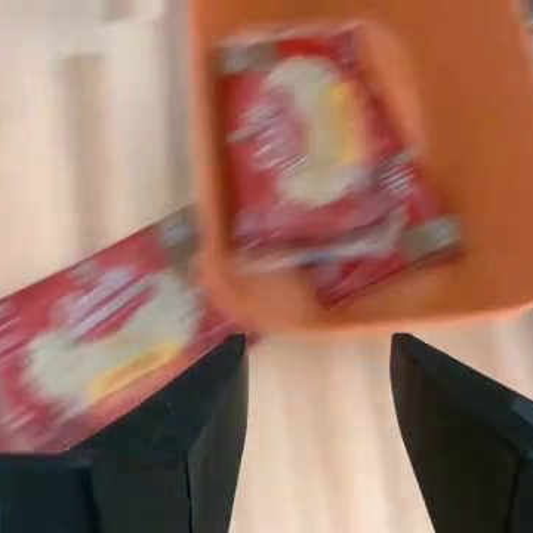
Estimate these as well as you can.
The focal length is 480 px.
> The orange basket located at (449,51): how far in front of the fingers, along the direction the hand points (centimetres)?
About 25.6 cm.
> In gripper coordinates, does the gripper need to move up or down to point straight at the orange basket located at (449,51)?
Up.
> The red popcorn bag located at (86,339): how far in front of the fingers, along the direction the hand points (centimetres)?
About 17.7 cm.
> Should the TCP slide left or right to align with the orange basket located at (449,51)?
Right.
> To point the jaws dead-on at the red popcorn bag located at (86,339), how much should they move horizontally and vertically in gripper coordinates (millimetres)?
Left 135 mm, down 96 mm.
